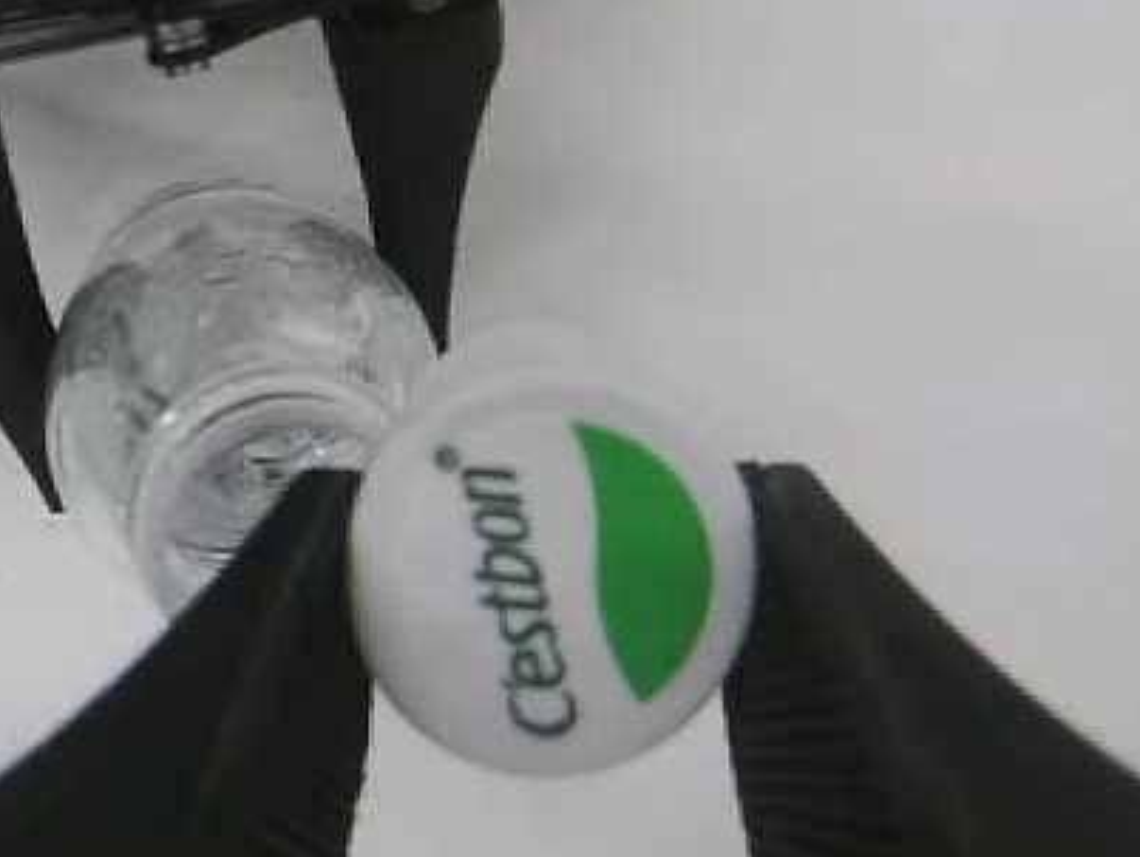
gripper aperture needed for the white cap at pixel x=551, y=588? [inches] 1.2
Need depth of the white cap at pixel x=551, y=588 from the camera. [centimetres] 10.3
